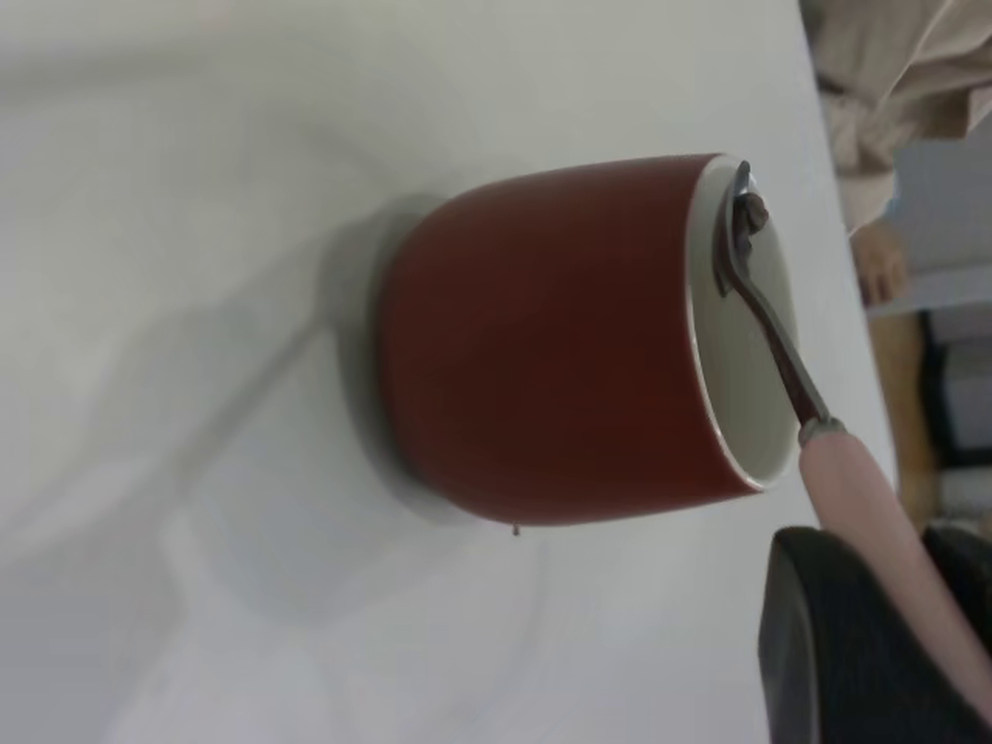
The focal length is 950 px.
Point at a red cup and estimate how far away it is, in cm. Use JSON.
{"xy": [574, 378], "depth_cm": 19.9}
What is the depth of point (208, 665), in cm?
19.5
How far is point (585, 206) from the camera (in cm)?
21.0
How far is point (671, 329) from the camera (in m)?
0.190
